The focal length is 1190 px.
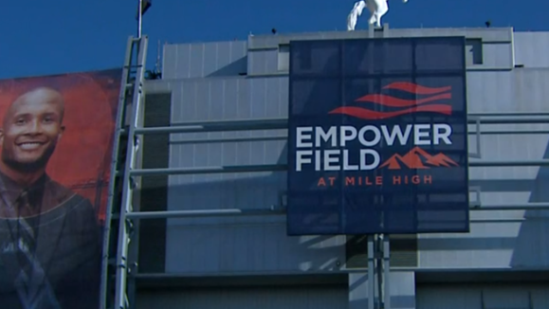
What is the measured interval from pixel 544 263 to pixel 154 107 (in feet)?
66.5

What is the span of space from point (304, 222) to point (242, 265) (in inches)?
176

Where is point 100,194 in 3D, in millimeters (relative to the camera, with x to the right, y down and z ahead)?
(-8182, 1895, 56075)

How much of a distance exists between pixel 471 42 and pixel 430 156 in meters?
8.54

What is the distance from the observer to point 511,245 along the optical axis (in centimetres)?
5482

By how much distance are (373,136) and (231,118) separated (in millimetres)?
7887

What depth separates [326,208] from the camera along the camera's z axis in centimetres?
5325

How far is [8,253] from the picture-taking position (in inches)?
2194

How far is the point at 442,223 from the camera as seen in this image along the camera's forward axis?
52.4 metres

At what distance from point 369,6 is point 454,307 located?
51.1ft

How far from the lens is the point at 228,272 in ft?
183

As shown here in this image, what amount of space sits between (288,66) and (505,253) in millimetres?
13900

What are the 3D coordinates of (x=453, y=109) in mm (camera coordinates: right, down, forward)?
(8128, -2043, 53887)

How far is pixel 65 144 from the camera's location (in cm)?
5760

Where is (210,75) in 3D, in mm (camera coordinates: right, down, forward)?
(-3259, -4064, 61432)

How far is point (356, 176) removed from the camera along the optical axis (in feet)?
175

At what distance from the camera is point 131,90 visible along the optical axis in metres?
58.3

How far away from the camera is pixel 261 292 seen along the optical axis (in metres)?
57.7
